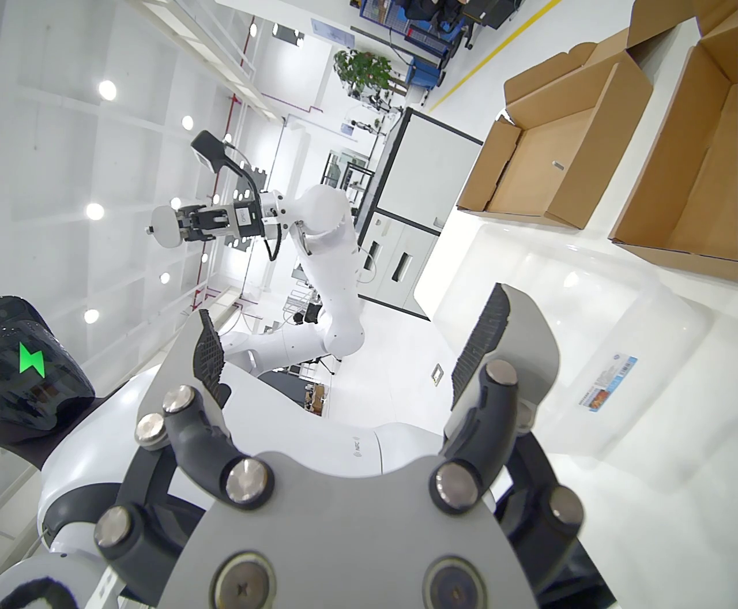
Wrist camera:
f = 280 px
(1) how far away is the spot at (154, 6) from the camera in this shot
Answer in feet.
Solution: About 8.7 ft.
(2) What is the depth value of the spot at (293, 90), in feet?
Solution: About 16.6 ft.
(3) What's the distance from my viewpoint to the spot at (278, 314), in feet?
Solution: About 20.3 ft.
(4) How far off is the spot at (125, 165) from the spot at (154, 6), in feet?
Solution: About 6.0 ft.
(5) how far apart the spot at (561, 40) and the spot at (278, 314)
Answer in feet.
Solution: About 19.4 ft.
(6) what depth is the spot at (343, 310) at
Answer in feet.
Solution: About 1.8 ft.
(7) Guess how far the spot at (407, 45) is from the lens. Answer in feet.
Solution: About 12.7 ft.
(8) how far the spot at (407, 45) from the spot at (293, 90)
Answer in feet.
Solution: About 7.5 ft.
